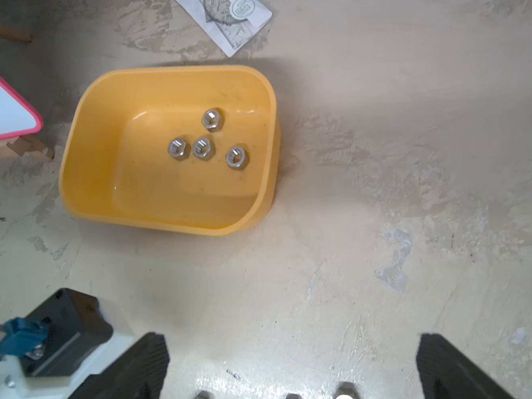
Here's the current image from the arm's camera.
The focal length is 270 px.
fingertips to the seven small silver hex nuts located at (203, 147):
11.6 inches
the shallow yellow-orange plastic storage box located at (91, 159) lateral side:
Left
